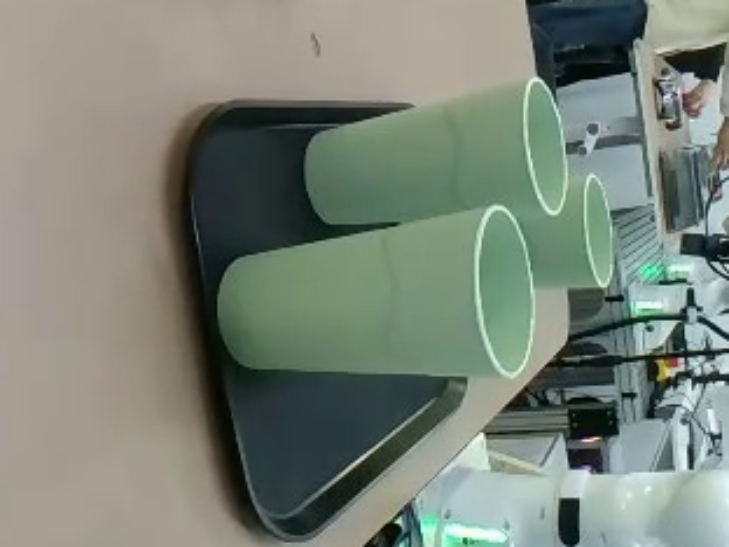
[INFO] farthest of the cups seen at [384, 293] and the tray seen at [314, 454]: The tray.
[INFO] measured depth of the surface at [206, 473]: 45.0 centimeters.
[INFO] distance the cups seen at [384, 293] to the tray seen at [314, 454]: 17.9 centimeters.
